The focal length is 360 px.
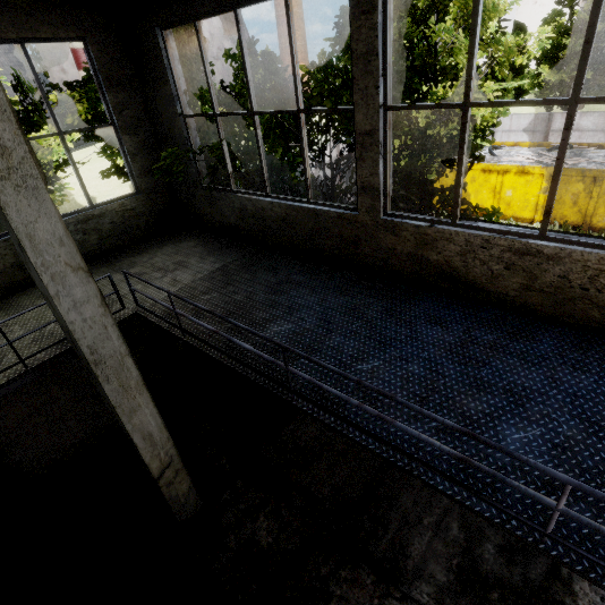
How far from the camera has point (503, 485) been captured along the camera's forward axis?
264cm

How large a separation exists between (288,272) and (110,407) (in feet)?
10.4

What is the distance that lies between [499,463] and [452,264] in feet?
7.95

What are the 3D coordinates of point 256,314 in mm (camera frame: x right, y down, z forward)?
(-609, 148, 4884)

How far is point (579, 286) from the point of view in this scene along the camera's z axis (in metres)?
3.65

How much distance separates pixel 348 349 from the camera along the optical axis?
4.07m

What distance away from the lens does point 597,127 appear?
18.5 metres

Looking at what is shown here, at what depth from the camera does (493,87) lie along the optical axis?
30.9 ft

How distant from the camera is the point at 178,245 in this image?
7.29 meters

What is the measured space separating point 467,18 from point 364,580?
1270 centimetres

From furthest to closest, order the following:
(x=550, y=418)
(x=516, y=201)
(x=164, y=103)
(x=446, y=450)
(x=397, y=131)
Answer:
(x=516, y=201) > (x=397, y=131) > (x=164, y=103) > (x=550, y=418) > (x=446, y=450)

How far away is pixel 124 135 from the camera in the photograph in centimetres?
681

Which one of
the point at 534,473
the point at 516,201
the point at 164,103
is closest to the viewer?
the point at 534,473

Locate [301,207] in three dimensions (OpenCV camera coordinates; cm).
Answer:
(0, -150, 564)

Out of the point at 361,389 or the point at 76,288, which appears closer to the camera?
the point at 361,389

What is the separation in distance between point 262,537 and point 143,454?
261 cm

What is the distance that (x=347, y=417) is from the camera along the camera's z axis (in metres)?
3.31

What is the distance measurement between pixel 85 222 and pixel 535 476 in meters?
7.55

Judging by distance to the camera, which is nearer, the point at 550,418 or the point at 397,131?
the point at 550,418

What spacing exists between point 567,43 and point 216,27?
256ft

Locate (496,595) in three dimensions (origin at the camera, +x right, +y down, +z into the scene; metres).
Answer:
(2.83, 4.24, 5.34)

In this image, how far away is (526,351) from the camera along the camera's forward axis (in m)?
3.70

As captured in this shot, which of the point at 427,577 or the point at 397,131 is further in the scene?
the point at 397,131
